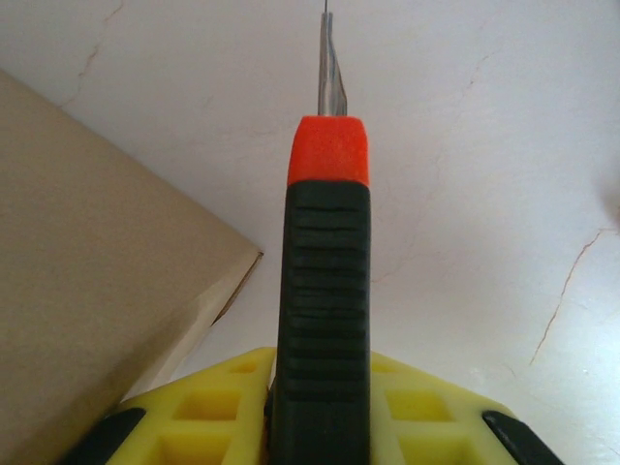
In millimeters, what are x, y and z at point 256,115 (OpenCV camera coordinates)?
(-25, -56, 182)

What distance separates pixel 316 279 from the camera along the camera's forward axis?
6.1 centimetres

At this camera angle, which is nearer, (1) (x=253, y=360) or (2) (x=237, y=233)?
(1) (x=253, y=360)

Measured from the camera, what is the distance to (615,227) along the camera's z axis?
0.584 ft

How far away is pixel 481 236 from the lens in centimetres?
18.2

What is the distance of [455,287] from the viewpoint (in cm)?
18.5

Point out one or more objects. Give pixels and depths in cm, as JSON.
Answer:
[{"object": "box cutter", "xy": [325, 291], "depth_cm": 6.0}]

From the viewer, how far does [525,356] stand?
0.187 m

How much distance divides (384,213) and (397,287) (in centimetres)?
3.7

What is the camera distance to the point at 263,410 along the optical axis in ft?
0.214

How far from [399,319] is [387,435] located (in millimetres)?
136

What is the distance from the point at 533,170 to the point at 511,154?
0.043ft

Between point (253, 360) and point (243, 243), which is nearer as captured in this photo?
point (253, 360)

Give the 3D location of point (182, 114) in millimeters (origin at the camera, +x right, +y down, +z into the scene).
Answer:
(-61, -57, 184)

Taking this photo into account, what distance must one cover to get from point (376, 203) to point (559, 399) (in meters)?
0.135

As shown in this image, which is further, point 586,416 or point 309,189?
point 586,416

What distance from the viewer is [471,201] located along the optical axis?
0.181m

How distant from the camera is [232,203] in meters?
0.187
